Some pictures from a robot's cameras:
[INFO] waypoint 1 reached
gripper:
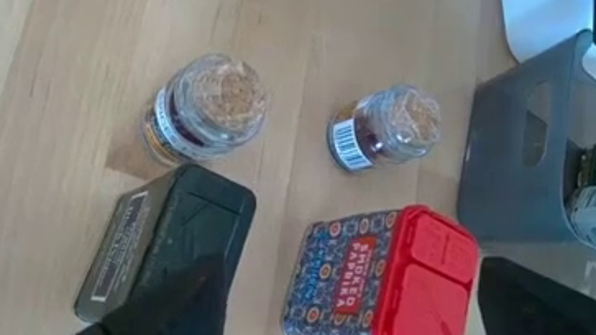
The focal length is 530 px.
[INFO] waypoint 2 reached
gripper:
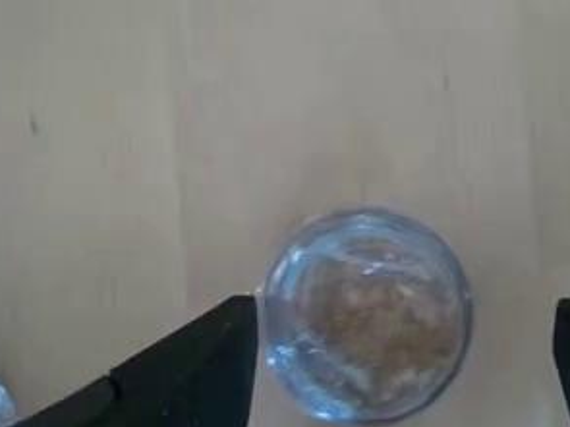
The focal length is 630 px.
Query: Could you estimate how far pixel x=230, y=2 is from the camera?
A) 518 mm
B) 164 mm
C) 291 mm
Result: B
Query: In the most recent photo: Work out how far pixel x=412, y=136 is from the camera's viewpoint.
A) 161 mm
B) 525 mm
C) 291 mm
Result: A
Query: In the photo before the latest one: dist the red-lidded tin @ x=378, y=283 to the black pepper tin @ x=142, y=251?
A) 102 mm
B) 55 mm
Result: A
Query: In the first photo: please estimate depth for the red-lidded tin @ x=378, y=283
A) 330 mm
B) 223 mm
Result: B
